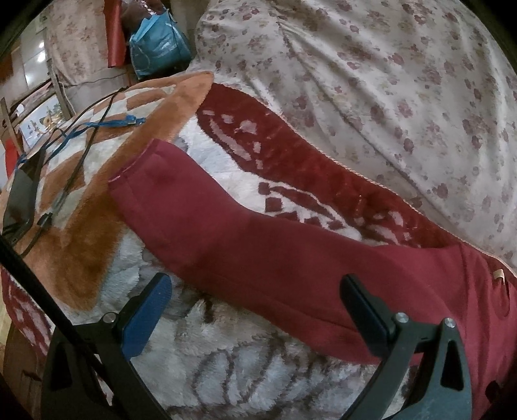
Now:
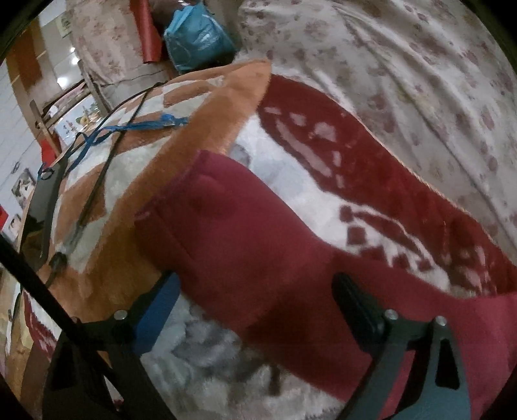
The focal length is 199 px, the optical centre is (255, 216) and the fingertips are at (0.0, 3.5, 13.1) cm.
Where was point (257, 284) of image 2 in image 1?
[192, 234]
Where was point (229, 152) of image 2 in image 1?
[173, 141]
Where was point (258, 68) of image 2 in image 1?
[201, 79]
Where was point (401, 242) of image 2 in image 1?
[314, 209]
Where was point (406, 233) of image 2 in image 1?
[319, 203]
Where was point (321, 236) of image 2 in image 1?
[241, 203]
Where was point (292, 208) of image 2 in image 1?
[217, 182]
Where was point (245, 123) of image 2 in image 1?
[186, 122]
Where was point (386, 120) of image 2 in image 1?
[307, 117]
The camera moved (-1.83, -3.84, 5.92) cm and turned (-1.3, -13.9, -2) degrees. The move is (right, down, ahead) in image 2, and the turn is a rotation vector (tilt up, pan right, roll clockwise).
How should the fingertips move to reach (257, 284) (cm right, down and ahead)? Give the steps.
Match in image 1: (192, 234)
Lens distortion: small
Corrected for the turn = (192, 234) rotated by (1.3, 13.9, 2) degrees = (242, 227)
Shift in y = 227 - 284 = -57 px
Pixels from centre = 227 - 216 = 11 px
Depth = (focal length * move down - pixels from centre * move ahead) / shift = (199 * (-3.84) - 11 * 5.92) / (-57) = (-764.16 - 65.12) / (-57) = -829.28 / (-57) = 14.5 cm
Right of the camera ~ 0.1 cm
Down from the camera ~ 5.1 cm
Offset = (right, down, depth) - fingertips = (0.1, 5.1, 14.5) - (0.0, 3.5, 13.1) = (0.1, 1.6, 1.4) cm
Would the fingertips close on that exact spot? no
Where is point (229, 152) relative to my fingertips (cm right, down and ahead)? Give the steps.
Match in image 1: (173, 141)
Lens distortion: too large to triangulate
Depth by eye ~ 15.9 cm
Right of the camera ~ -2.2 cm
Down from the camera ~ -5.4 cm
Offset = (right, down, depth) - fingertips = (-2.2, -5.4, 15.9) - (0.0, 3.5, 13.1) = (-2.2, -8.9, 2.8) cm
Would the fingertips close on that exact spot? no
